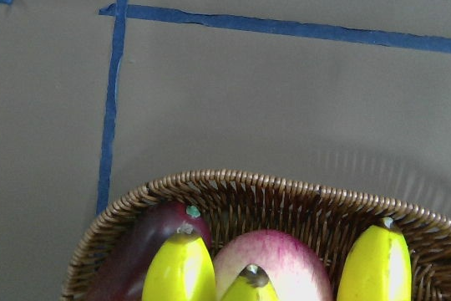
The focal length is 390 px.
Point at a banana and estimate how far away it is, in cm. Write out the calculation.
Location: (377, 271)
Opposite edges: (346, 259), (409, 259)
Size in pixels = 409 - 346 = 63 px
Actual size ~ 3.5 cm
Depth = focal length * actual size / size in pixels = 390 * 3.5 / 63 = 21.7 cm
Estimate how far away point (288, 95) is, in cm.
27.8
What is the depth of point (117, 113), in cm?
29.9
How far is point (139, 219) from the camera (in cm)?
25.3
